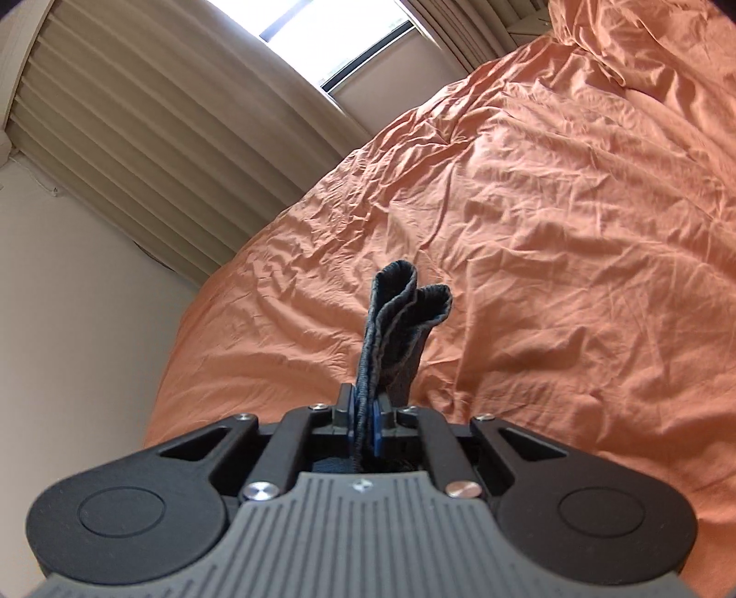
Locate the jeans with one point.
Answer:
(400, 317)

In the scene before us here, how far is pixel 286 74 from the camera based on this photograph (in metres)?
1.212

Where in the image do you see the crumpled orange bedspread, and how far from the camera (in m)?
(574, 229), 0.320 m

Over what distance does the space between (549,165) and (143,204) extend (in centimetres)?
201.9

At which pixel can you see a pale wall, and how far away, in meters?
(69, 322), 1.243 meters

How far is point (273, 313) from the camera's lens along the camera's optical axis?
73.9cm

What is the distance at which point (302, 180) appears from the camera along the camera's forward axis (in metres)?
1.595

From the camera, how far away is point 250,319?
824 mm

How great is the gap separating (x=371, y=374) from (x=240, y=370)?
0.646m

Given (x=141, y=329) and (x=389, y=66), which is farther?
(x=141, y=329)

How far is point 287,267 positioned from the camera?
825mm

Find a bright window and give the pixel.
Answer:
(321,32)

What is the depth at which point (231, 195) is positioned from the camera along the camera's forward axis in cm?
163.2

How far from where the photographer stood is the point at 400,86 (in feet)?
4.547

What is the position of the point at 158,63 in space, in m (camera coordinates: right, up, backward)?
(-0.969, 1.152, -1.077)

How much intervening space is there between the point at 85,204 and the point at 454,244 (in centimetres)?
225.5

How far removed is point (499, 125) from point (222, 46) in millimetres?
1300

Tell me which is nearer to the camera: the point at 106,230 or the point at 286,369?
the point at 286,369

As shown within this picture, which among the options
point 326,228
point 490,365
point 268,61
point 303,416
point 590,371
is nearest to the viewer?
point 303,416

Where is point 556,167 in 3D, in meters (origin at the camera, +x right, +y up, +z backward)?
(0.260, 0.193, -0.387)

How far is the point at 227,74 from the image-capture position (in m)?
1.177
